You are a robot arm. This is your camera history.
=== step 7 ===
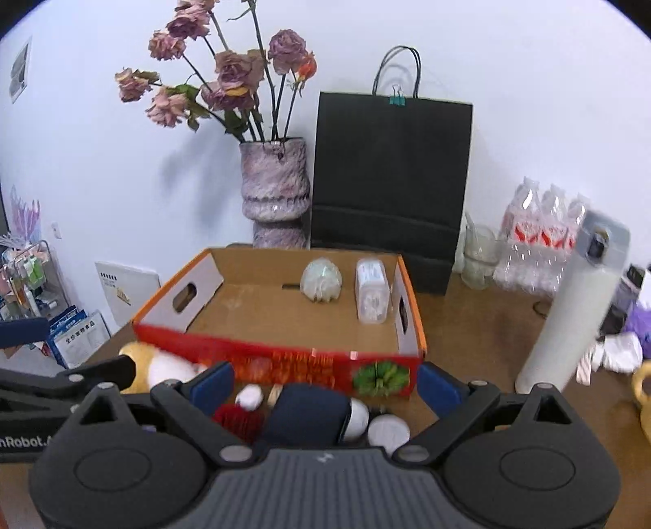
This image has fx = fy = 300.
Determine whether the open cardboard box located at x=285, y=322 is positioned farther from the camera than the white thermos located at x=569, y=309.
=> yep
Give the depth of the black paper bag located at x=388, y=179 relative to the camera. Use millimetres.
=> 439 mm
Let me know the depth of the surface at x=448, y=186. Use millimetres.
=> 404 mm
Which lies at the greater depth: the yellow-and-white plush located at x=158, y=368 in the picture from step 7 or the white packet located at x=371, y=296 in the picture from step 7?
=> the white packet
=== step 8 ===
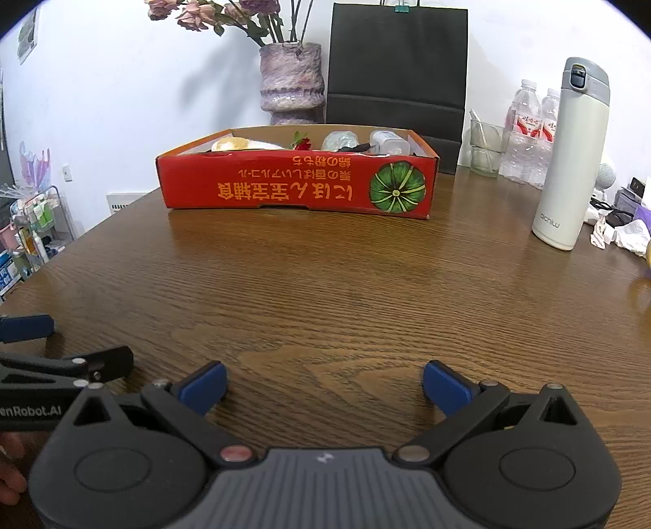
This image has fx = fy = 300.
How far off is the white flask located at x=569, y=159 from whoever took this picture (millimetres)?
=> 217 mm
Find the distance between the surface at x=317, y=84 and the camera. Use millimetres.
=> 476 mm
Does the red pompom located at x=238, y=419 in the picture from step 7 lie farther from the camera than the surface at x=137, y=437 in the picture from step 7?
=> yep
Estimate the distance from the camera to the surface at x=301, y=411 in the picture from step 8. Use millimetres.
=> 137 mm
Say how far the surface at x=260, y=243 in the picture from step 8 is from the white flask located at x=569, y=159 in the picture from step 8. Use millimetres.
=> 331 mm
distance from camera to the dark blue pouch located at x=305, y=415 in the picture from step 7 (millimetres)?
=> 239 mm
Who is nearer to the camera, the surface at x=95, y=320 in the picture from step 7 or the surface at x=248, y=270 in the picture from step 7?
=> the surface at x=248, y=270 in the picture from step 7
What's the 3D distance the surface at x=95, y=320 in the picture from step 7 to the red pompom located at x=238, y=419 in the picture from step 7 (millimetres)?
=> 1331 mm
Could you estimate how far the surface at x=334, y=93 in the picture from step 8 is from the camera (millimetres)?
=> 459 mm
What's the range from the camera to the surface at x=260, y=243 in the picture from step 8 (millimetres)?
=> 263 mm
